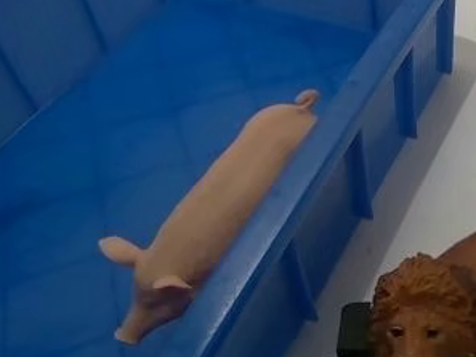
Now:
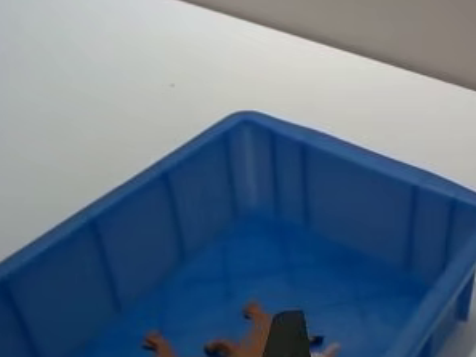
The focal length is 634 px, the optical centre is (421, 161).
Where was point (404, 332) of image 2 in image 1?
[372, 51]
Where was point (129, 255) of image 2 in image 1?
[26, 37]
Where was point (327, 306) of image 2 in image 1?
[285, 79]
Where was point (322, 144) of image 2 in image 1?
out of view
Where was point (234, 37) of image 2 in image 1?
out of view
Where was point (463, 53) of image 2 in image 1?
out of view
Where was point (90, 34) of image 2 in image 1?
out of view
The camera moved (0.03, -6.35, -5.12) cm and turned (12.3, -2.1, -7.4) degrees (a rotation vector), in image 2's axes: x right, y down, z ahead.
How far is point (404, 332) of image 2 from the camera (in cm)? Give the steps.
In image 1: (372, 51)
Lens distortion: small
Without the rotation = (372, 51) rotated by (-12.3, 2.1, 7.4) degrees = (401, 184)
Parallax in y = 184 - 332 = -148 px
Pixels from centre = 184 - 161 = 23 px
Depth = (focal length * move down - pixels from centre * move ahead) / parallax = (634 * (-6.35) - 23 * (-5.12)) / (-148) = (-4025.9 - (-117.76)) / (-148) = -3908.14 / (-148) = 26.4 cm
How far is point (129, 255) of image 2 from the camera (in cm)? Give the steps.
In image 1: (26, 37)
Lens distortion: too large to triangulate
Depth: about 32.7 cm
